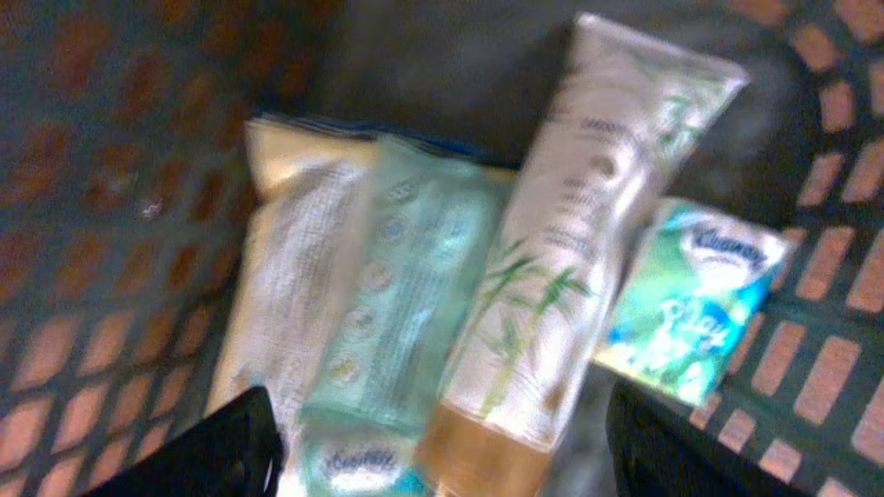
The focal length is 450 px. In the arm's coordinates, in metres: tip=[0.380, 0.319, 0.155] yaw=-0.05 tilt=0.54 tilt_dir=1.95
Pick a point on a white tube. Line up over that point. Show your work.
White tube: at (580, 236)
Going straight down, the gripper lands at: (485, 352)
Gap right in the image ~ 0.033 m
Gap up in the image ~ 0.042 m
Image right, in the arm's axes = (cos(yaw), sin(yaw)) = (cos(-0.05), sin(-0.05)) = (0.999, -0.050)
Image up, in the arm's axes = (-sin(yaw), cos(yaw)) = (0.050, 0.999)
Move = gap right * image right + gap up * image up = 0.033 * (0.999, -0.050) + 0.042 * (0.050, 0.999) = (0.035, 0.040) m
New position = tip + move = (0.380, 0.319) + (0.035, 0.040) = (0.415, 0.359) m
Length of the move = sqrt(0.035**2 + 0.040**2) = 0.053 m
Lined up to begin with (within 0.02 m)? 0.053 >= 0.02, so no
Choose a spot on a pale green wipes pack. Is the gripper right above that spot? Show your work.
Pale green wipes pack: at (401, 289)
Going straight down, the gripper lands at: (485, 352)
Gap right in the image ~ -0.042 m
Gap up in the image ~ 0.019 m
Image right, in the arm's axes = (cos(yaw), sin(yaw)) = (cos(-0.05), sin(-0.05)) = (0.999, -0.050)
Image up, in the arm's axes = (-sin(yaw), cos(yaw)) = (0.050, 0.999)
Move = gap right * image right + gap up * image up = -0.042 * (0.999, -0.050) + 0.019 * (0.050, 0.999) = (-0.041, 0.021) m
New position = tip + move = (0.380, 0.319) + (-0.041, 0.021) = (0.339, 0.340) m
Length of the move = sqrt((-0.041)**2 + 0.021**2) = 0.046 m
Lined up (within 0.02 m)? 0.046 >= 0.02, so no
